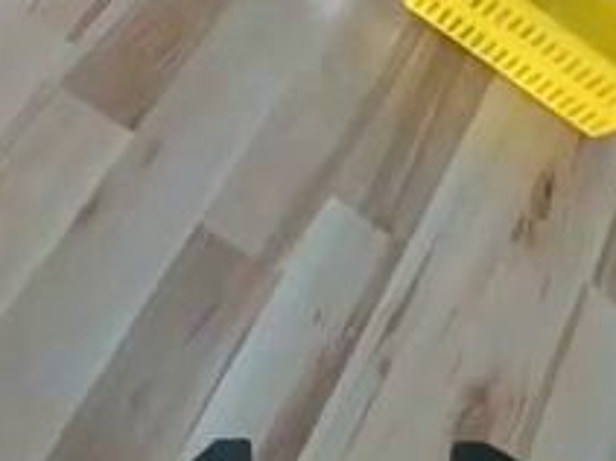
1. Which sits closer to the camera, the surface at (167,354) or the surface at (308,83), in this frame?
surface at (167,354)
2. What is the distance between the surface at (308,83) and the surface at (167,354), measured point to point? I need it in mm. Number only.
156
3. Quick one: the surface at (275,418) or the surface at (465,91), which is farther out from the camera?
surface at (465,91)
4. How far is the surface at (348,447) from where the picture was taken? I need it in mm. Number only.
403
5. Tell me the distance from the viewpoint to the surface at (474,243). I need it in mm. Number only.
466
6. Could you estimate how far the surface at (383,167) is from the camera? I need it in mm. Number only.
464
